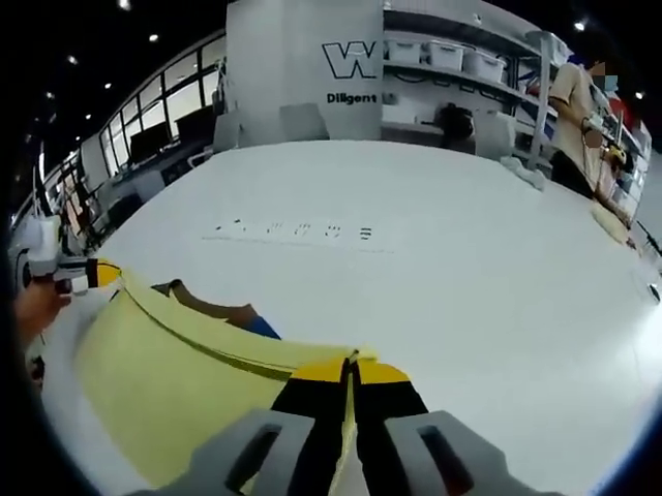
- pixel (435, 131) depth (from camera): 144.8 centimeters
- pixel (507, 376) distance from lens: 12.5 centimeters
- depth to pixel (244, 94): 171.2 centimeters
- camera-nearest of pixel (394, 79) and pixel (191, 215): pixel (191, 215)
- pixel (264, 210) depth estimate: 33.5 centimeters
